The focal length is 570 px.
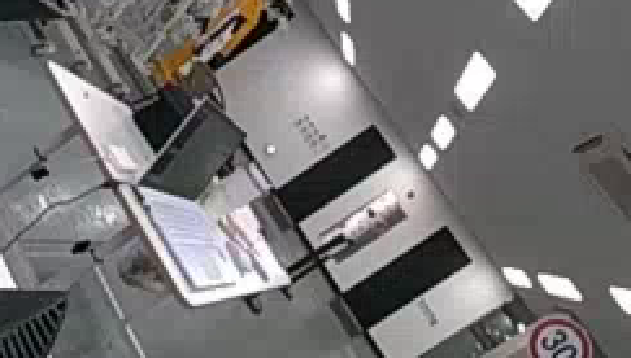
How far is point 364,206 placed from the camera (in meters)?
8.724

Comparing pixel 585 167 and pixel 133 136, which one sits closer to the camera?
pixel 133 136

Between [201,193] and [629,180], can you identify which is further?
[629,180]

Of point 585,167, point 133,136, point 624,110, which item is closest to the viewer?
point 133,136

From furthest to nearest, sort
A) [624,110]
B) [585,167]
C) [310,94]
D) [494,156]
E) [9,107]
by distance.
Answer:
[310,94], [494,156], [585,167], [624,110], [9,107]

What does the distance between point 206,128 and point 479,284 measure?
27.474 ft

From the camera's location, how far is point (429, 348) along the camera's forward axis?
29.226ft

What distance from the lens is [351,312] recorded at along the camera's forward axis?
28.810 feet

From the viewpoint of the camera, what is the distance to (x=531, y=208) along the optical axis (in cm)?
615.3

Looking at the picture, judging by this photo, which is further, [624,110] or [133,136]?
[624,110]

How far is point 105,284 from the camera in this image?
2268mm

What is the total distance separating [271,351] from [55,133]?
2346 millimetres

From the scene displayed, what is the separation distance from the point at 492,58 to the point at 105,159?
411.2 centimetres

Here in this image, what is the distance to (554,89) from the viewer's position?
4.082m

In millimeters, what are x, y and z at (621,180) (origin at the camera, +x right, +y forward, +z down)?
(2020, 3923, 2)

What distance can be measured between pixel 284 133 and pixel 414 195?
86.64 inches

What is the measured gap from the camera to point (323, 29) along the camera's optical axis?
839.9 cm

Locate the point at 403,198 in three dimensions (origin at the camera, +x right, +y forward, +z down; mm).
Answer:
(1316, 8764, 285)

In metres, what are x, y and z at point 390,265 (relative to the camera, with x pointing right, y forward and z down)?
(1.121, 8.824, 1.317)

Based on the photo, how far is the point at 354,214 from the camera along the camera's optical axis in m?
8.718

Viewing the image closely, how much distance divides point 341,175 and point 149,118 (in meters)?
7.237

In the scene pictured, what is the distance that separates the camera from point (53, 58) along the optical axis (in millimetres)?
3451

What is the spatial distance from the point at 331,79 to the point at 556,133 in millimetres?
4389
